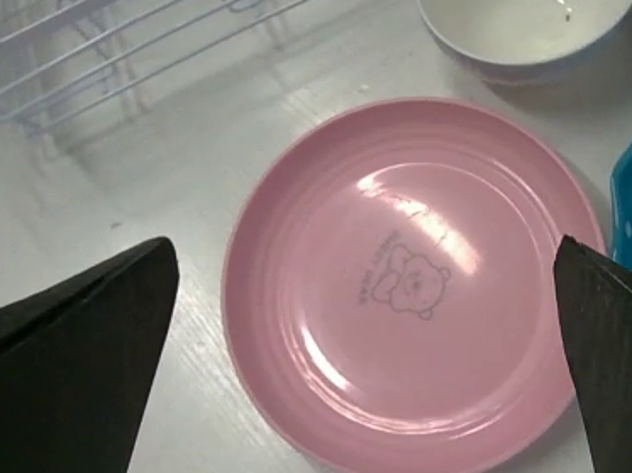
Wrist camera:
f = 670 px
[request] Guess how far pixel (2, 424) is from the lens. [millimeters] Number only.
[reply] 92
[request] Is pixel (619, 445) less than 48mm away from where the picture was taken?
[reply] No.
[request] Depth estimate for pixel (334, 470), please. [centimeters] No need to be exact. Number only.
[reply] 33
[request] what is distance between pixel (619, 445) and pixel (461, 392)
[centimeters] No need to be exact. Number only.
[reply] 23
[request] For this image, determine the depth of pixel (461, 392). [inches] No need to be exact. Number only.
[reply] 13
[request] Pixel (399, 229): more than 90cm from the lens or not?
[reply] No.
